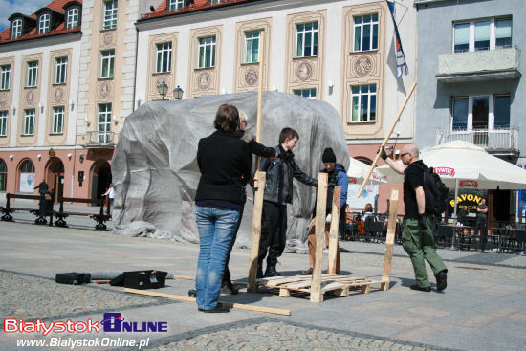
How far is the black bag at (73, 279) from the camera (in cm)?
615.6
